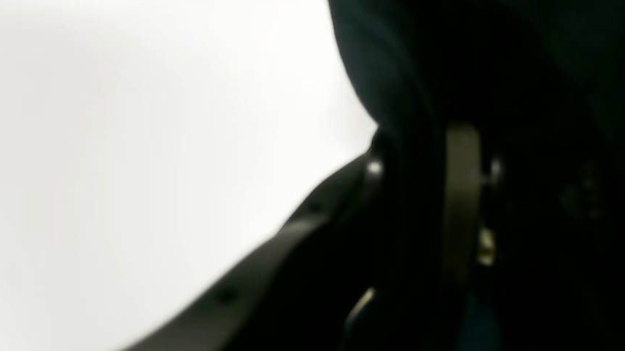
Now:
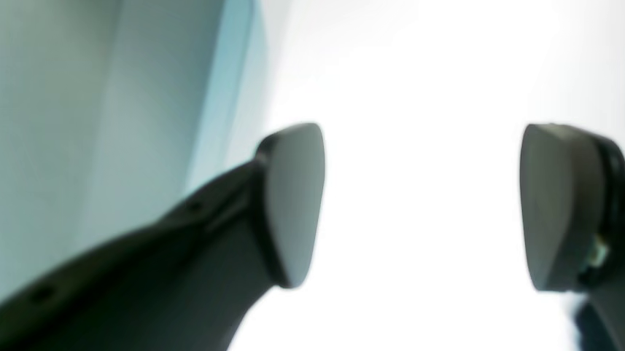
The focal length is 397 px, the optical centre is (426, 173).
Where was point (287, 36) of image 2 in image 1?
out of view
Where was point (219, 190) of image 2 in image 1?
on the gripper
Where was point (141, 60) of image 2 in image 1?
out of view
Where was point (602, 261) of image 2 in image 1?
on the gripper
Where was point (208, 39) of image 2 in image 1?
out of view
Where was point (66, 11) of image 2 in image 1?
out of view
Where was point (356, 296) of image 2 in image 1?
out of view
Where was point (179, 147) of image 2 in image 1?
out of view
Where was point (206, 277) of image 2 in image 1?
on the gripper
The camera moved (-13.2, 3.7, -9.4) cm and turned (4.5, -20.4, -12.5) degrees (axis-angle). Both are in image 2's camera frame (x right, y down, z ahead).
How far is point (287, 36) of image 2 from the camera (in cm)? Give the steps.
Same point in image 1: out of view, so can't triangulate
Depth by eye ≈ 38.8 cm
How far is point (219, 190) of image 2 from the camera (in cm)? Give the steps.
Same point in image 1: it moves with the camera, so can't triangulate
Depth by eye ≈ 7.9 cm
